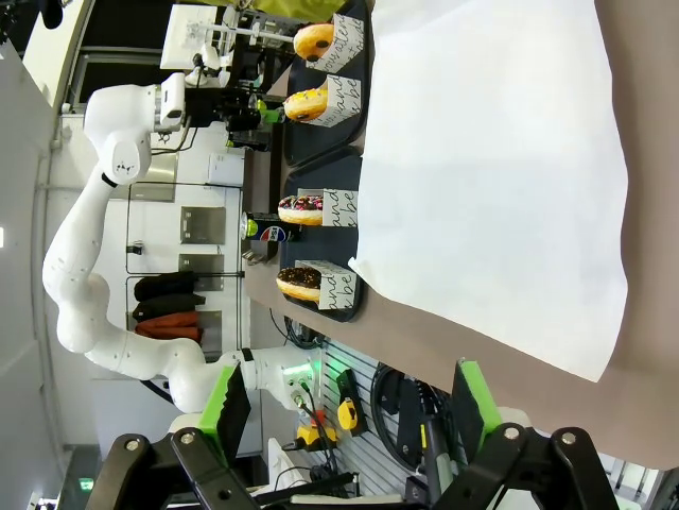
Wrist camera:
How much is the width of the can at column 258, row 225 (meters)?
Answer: roughly 0.050m
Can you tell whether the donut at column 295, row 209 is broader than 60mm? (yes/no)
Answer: no
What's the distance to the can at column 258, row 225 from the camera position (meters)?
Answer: roughly 0.703m
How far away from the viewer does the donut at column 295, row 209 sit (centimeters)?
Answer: roughly 56.4cm
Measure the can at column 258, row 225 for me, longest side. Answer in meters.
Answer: roughly 0.118m
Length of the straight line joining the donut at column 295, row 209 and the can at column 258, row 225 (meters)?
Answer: roughly 0.164m
